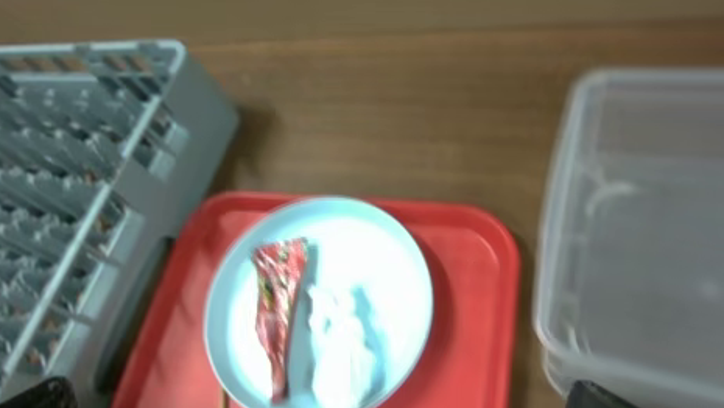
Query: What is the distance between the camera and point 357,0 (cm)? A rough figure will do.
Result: 52
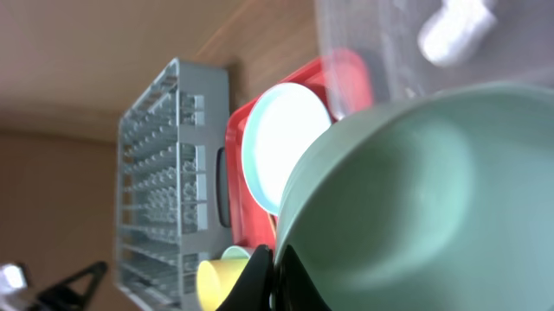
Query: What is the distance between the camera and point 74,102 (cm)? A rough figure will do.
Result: 87
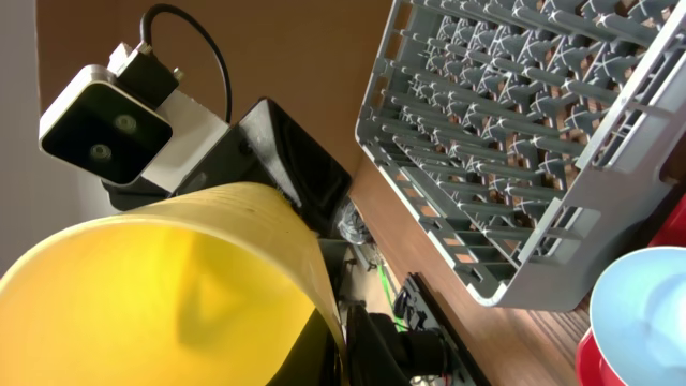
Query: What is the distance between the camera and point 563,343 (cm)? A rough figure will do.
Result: 37
